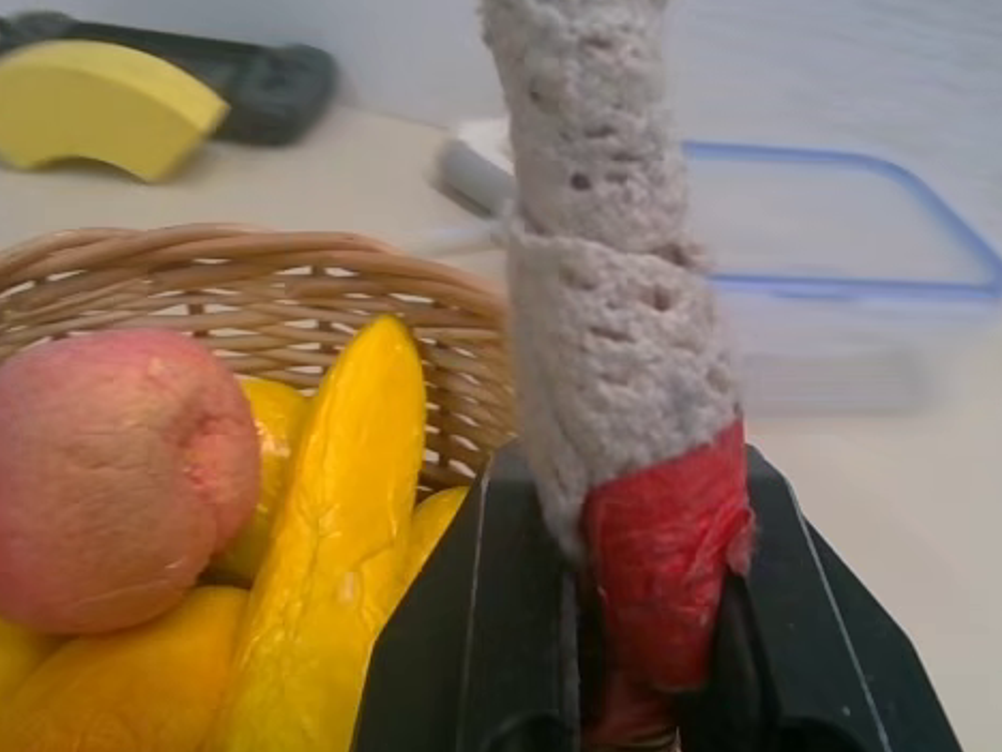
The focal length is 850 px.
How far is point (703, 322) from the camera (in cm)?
6.1
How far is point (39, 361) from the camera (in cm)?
17.1
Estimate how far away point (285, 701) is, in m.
0.15
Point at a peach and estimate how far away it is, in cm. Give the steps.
Location: (95, 470)
Opposite edges: (93, 335), (93, 630)
Span in pixels = 630 - 335 = 295 px
True span ≈ 6.1 cm
Distance from the camera = focal length · true span / span in pixels = 850 · 6.1 / 295 = 17.6 cm
